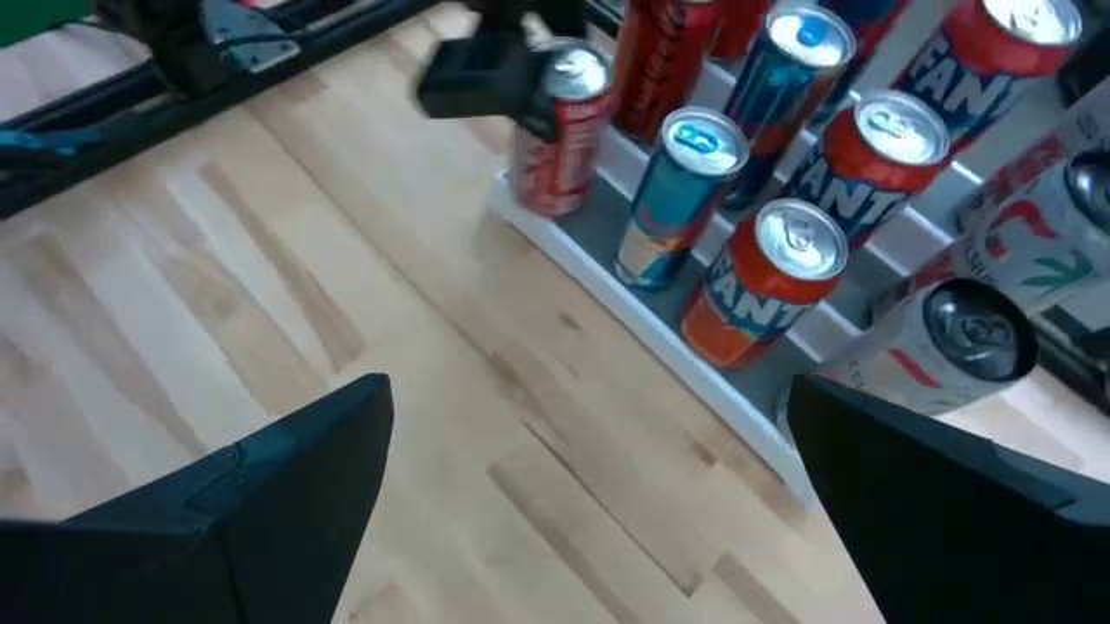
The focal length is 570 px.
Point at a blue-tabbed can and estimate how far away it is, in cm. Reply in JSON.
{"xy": [699, 156], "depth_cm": 32.0}
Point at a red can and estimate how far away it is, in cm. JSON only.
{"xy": [668, 28], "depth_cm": 36.1}
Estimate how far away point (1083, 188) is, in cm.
25.5
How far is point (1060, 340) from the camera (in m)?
0.48
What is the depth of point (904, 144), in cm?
30.5
